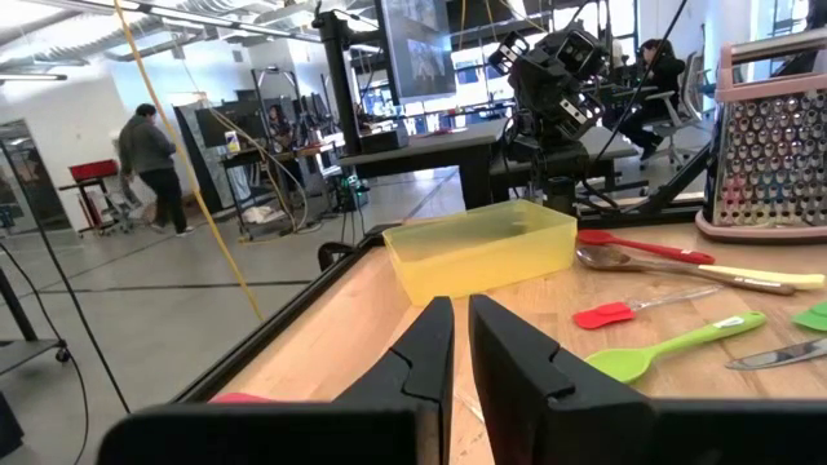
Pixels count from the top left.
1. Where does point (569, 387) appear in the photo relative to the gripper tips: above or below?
Below
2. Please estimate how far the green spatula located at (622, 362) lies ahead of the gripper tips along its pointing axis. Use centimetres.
About 21 centimetres
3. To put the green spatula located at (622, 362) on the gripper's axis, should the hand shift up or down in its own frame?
Down
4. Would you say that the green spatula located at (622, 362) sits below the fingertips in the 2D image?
Yes
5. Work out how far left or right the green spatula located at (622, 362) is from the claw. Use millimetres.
167 millimetres to the right
